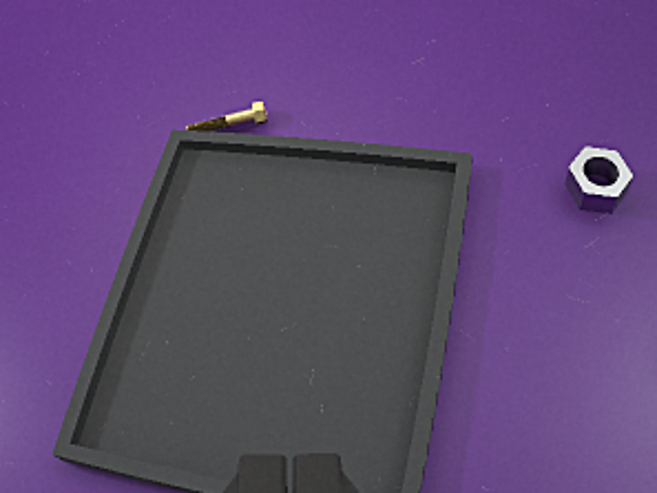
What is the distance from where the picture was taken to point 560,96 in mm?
441

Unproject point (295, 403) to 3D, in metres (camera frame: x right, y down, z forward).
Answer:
(-0.016, 0.077, 0.356)

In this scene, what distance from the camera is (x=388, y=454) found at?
1.106 feet

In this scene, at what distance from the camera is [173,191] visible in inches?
17.15

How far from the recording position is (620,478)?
31.8 cm

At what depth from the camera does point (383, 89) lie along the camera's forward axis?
0.460 metres

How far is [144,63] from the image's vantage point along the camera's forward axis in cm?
50.5

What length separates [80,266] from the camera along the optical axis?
42.0 cm

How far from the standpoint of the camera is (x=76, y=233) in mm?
433
